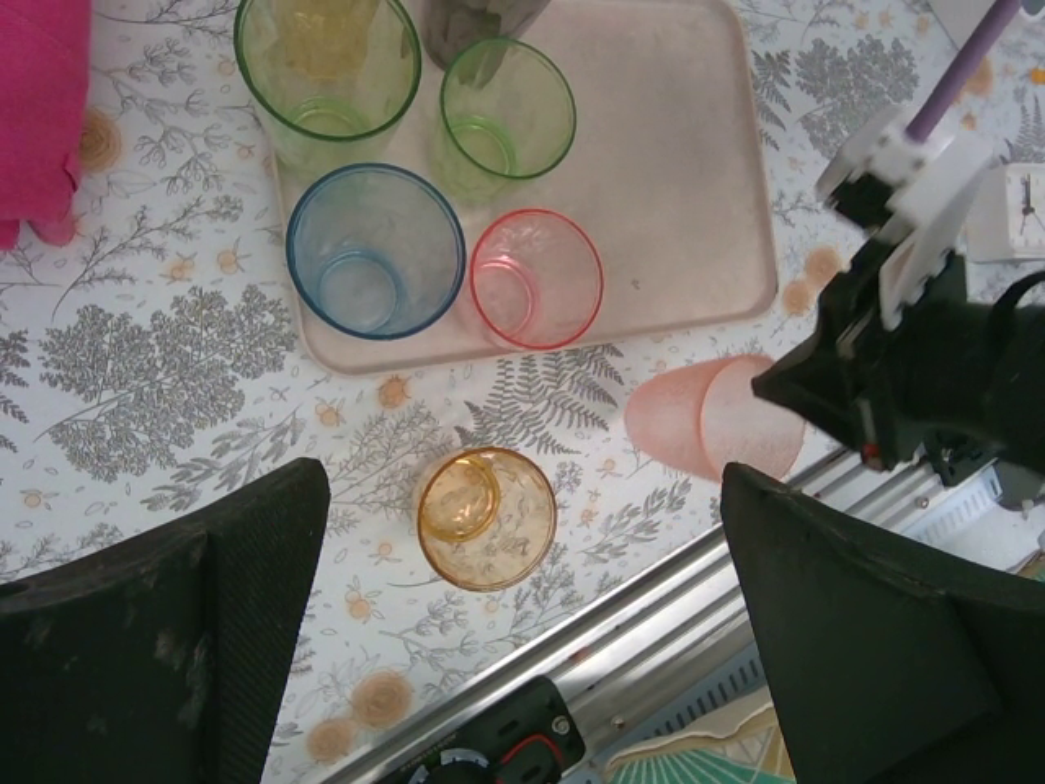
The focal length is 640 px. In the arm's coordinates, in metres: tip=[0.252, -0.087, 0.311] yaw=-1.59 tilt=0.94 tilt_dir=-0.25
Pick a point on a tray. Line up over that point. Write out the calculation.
Tray: pixel (686, 180)
Spot straight below the gripper: (390, 436)
Gap right in the image ≈ 0.232 m
Gap up in the image ≈ 0.204 m
Image right, in the arm's axes = (cos(yaw), sin(yaw)) = (cos(-1.59), sin(-1.59)) = (-0.019, -1.000)
Image up, in the arm's axes = (-sin(yaw), cos(yaw)) = (1.000, -0.019)
Move = gap right · image right + gap up · image up = 0.232 · (-0.019, -1.000) + 0.204 · (1.000, -0.019) = (0.200, -0.236) m
New position = tip + move = (0.252, -0.087) + (0.200, -0.236) = (0.452, -0.323) m
Distance to move = √(0.200² + (-0.236)²) = 0.309 m
Already lined up (within 0.02 m)? 0.309 ≥ 0.02, so no
